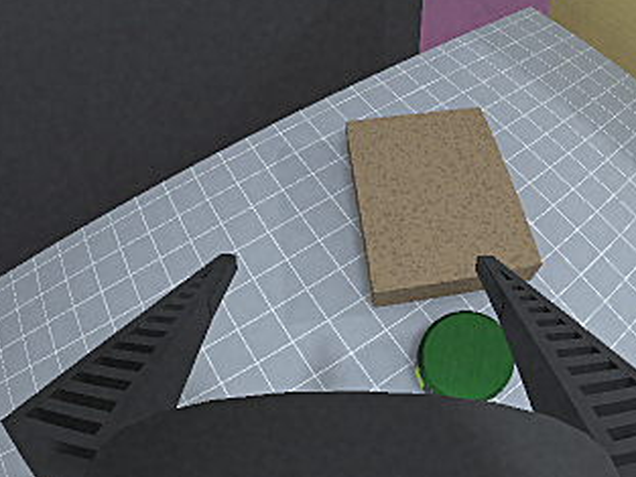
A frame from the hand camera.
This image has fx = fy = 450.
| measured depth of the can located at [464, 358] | 0.358m. |
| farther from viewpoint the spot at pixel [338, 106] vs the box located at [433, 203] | The spot at pixel [338, 106]. |
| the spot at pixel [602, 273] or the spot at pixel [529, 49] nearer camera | The spot at pixel [602, 273]. |
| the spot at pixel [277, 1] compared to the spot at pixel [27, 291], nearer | The spot at pixel [27, 291]. |
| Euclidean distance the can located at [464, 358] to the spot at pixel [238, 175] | 0.321m. |
